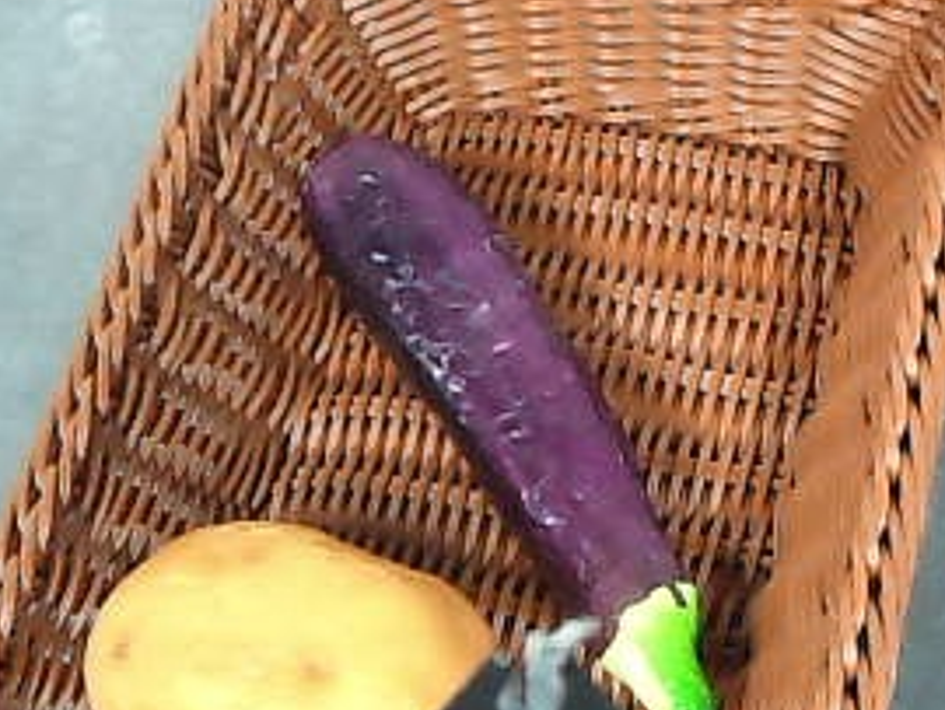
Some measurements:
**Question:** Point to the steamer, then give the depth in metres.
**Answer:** I don't see any steamer in this image.

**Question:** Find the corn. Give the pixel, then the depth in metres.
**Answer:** I can't tell, because I don't see any corn.

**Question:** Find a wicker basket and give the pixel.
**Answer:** (911, 257)

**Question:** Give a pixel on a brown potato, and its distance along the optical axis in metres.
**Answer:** (274, 662), 0.31 m

